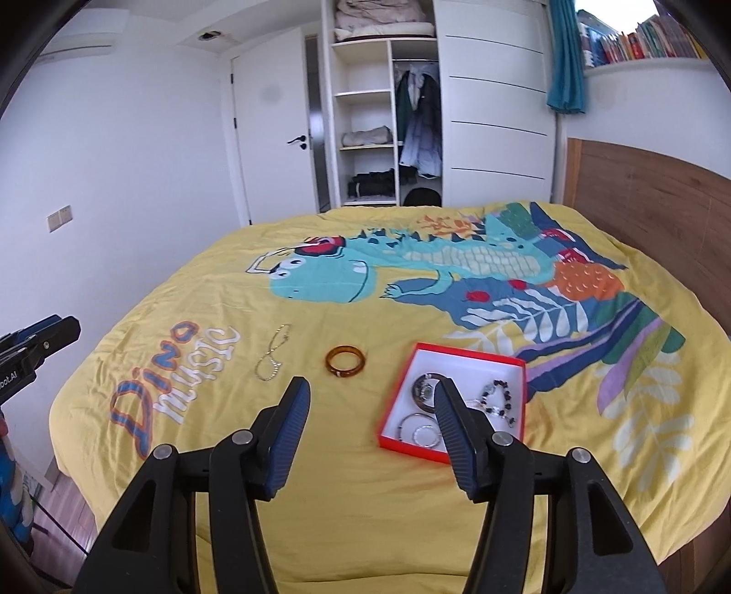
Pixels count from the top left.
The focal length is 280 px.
the surface at (488, 264) depth estimate: 81.3 centimetres
farther from lens, the yellow bed cover at (347, 480) or the red tray at (450, 351): The red tray
depth reading for the surface at (398, 209): 134.7 centimetres
estimated 3D distance, the surface at (260, 488) to the yellow bed cover at (347, 480): 33.4 centimetres
distance the red tray at (450, 351) to the surface at (488, 264): 44.1 centimetres
the surface at (315, 175) camera range: 196.4 centimetres
nearer of the surface at (531, 108) and the surface at (201, 443): The surface at (201, 443)
